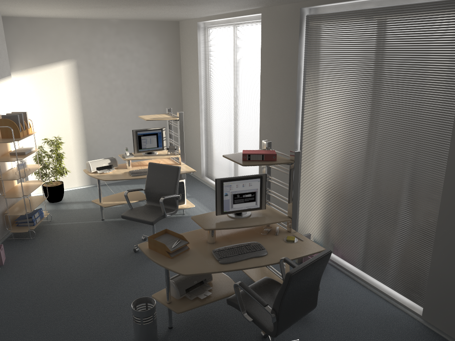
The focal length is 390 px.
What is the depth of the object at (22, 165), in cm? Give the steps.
Edge pixels: (23, 159), (23, 171)
Real size ≈ 16.0 cm
Apparent size = 171 − 159 = 12 px
Depth = focal length × real size ÷ apparent size = 390 × 16.0 ÷ 12 = 520.0 cm
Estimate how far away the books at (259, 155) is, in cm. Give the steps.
Edge pixels: (242, 155), (276, 155)
Real size ≈ 33.3 cm
Apparent size = 276 − 242 = 34 px
Depth = focal length × real size ÷ apparent size = 390 × 33.3 ÷ 34 = 382.0 cm
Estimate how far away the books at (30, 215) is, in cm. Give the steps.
Edge pixels: (17, 222), (43, 211)
Real size ≈ 40.0 cm
Apparent size = √((43 − 17)² + (222 − 211)²) = 28 px
Depth = focal length × real size ÷ apparent size = 390 × 40.0 ÷ 28 = 557.1 cm
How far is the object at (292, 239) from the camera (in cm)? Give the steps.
Edge pixels: (284, 239), (298, 239)
Real size ≈ 13.0 cm
Apparent size = 298 − 284 = 14 px
Depth = focal length × real size ÷ apparent size = 390 × 13.0 ÷ 14 = 362.1 cm
